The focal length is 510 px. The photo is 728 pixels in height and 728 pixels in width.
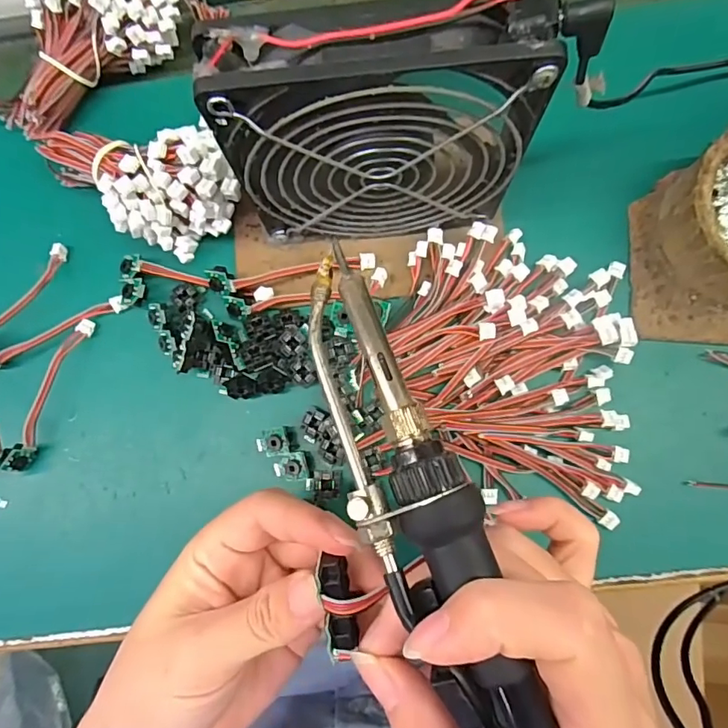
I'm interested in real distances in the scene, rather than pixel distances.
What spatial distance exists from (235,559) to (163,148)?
0.20 meters

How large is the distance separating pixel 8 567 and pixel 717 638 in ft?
3.92

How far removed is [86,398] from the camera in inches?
10.91

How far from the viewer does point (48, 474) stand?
0.896ft

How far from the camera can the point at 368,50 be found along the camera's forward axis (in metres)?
0.16

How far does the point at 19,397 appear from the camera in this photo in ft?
0.92

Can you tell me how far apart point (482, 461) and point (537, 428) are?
3.2cm

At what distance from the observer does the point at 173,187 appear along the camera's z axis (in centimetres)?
24.9

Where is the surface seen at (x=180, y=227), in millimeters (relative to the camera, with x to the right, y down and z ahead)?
(-98, -72, 269)

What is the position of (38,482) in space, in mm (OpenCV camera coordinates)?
(-178, 65, 273)

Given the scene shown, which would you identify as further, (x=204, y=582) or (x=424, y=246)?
(x=424, y=246)

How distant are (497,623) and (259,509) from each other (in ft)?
0.30

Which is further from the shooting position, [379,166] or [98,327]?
[98,327]

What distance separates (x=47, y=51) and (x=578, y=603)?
1.151 ft

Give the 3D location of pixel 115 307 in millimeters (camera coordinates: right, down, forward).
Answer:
(-136, -31, 276)

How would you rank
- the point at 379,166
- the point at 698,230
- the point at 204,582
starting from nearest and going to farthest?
the point at 204,582 → the point at 379,166 → the point at 698,230

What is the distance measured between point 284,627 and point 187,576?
1.77 inches

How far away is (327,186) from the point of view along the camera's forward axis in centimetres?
22.1

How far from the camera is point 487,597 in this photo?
11.6 centimetres

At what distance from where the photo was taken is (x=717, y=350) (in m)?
0.26

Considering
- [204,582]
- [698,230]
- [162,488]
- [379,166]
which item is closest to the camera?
[204,582]

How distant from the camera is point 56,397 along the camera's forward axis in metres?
0.28
